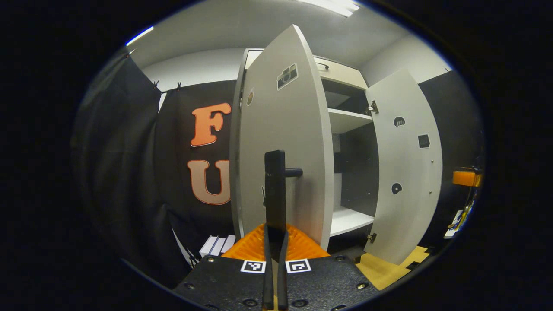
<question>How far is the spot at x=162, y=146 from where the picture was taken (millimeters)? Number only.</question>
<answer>567</answer>
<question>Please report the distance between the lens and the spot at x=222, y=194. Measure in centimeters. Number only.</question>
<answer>60.7</answer>
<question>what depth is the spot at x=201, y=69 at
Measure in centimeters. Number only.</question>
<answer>69.9</answer>
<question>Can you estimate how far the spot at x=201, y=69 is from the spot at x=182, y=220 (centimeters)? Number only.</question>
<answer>114.6</answer>
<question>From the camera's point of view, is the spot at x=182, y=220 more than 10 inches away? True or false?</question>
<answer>True</answer>
